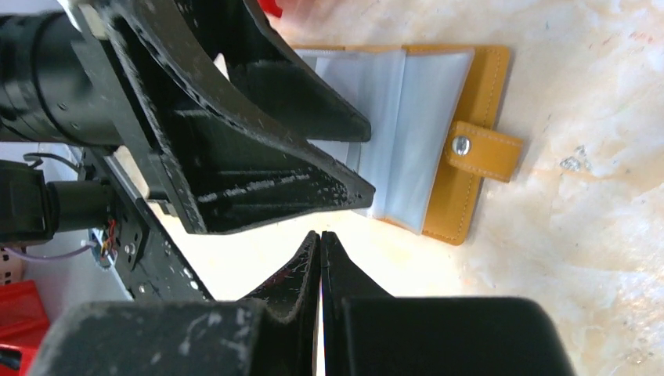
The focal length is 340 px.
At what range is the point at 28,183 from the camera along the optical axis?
0.358m

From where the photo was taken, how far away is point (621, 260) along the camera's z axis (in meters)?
0.146

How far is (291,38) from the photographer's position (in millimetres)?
250

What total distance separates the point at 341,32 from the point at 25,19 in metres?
0.161

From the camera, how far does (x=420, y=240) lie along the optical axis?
201mm

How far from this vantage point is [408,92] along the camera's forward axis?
0.190 metres

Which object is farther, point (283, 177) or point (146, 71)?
point (283, 177)

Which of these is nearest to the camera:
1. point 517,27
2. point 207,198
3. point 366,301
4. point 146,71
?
point 366,301

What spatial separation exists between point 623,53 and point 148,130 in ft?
0.639

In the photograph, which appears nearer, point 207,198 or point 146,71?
point 146,71

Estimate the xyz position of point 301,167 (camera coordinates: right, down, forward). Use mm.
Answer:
(-13, -10, 145)

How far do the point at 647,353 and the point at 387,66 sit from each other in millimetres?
184

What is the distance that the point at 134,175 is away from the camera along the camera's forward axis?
41.7 cm

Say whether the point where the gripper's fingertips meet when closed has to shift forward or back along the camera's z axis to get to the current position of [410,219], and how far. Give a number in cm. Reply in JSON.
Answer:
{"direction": "forward", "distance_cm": 4.0}

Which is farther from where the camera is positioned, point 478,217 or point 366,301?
point 478,217

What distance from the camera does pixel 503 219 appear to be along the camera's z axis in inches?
6.82

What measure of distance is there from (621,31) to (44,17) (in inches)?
9.40

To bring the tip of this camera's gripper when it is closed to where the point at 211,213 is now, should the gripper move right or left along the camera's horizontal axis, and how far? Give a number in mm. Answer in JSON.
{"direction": "left", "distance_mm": 50}

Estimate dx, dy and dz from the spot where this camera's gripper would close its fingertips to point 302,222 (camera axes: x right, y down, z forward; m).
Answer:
(-0.018, 0.004, 0.107)

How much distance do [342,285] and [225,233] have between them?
3.47 inches

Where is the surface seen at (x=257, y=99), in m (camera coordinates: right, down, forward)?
(-0.042, -0.051, 0.188)

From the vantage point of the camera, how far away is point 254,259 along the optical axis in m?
0.291

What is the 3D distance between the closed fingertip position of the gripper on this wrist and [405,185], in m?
0.065

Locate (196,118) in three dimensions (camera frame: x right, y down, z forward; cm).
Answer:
(-5.0, -2.7, 12.5)

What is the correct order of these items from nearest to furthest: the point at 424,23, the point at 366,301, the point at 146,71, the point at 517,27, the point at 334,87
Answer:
1. the point at 366,301
2. the point at 146,71
3. the point at 517,27
4. the point at 424,23
5. the point at 334,87

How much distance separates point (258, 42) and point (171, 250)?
11.19 inches

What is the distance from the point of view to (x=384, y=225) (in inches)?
8.45
